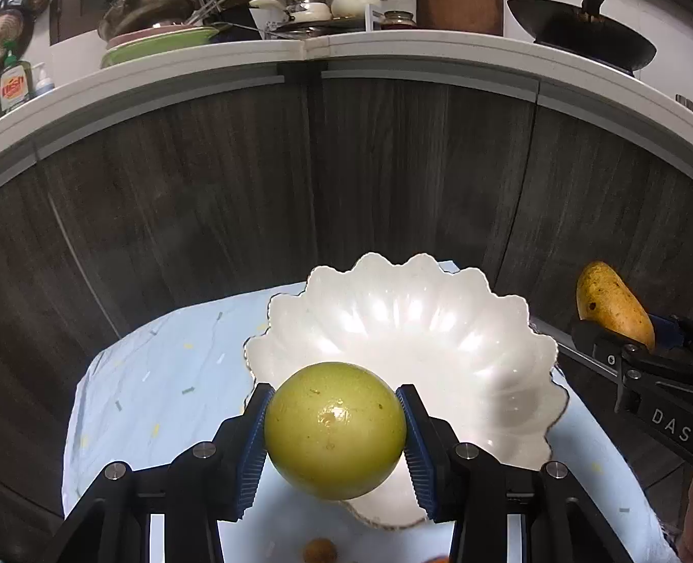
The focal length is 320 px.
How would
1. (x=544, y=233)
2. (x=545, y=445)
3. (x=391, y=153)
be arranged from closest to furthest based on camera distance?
(x=545, y=445), (x=544, y=233), (x=391, y=153)

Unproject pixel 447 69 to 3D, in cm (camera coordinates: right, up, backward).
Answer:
(13.6, 28.7, -33.5)

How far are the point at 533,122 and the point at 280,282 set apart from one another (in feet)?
1.79

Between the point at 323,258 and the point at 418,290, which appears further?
the point at 323,258

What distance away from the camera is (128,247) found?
35.7 cm

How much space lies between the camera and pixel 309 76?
0.47 meters

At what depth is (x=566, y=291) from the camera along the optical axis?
378 millimetres

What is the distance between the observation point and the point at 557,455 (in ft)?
0.71

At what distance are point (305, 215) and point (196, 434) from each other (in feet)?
1.58

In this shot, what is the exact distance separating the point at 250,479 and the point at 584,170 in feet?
1.42

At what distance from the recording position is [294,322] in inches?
12.23

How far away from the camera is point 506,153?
0.35 metres

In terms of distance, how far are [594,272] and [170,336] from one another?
1.411ft

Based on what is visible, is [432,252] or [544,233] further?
[432,252]

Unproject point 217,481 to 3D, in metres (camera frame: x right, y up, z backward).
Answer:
(-0.030, -0.046, -0.058)

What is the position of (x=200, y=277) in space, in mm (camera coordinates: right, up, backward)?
(-241, 10, -480)

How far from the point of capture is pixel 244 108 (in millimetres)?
420

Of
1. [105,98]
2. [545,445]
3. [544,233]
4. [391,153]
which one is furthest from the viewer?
[391,153]

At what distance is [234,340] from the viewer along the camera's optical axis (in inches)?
13.67

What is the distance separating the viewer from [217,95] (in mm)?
374

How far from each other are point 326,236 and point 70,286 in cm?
49.8

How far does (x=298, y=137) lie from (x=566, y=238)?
1.553 feet

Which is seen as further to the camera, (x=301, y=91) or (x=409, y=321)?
(x=301, y=91)
